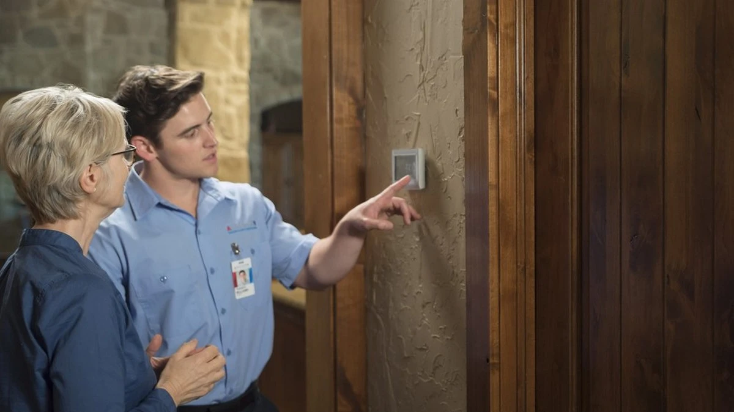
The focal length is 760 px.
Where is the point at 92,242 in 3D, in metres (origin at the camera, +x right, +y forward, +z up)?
(-0.72, 2.01, -0.10)

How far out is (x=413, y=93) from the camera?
2.02m

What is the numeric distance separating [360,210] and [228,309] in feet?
1.47

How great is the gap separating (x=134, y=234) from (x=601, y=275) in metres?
1.19

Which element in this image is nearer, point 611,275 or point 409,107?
point 611,275

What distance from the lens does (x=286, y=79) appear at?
957 centimetres

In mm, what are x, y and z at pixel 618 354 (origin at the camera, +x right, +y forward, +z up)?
(510, 1553, -301)

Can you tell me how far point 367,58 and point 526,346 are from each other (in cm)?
97

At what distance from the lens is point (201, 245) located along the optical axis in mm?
2082

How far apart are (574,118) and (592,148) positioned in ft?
0.25

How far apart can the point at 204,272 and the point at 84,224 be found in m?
0.66

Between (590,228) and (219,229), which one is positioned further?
(219,229)

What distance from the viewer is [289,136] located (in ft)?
36.3

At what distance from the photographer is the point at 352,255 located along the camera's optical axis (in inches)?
83.7

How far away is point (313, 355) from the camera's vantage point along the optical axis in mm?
2395

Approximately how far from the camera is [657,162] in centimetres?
144

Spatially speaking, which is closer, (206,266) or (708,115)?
(708,115)

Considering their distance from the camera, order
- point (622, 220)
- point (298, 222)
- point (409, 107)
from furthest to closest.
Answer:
point (298, 222) → point (409, 107) → point (622, 220)

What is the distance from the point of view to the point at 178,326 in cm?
200

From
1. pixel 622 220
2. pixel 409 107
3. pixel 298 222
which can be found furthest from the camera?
pixel 298 222

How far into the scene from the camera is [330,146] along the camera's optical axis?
2244 mm

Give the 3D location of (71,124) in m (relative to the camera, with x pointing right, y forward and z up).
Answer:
(-0.53, 1.38, 0.15)

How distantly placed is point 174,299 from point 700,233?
1.28 m
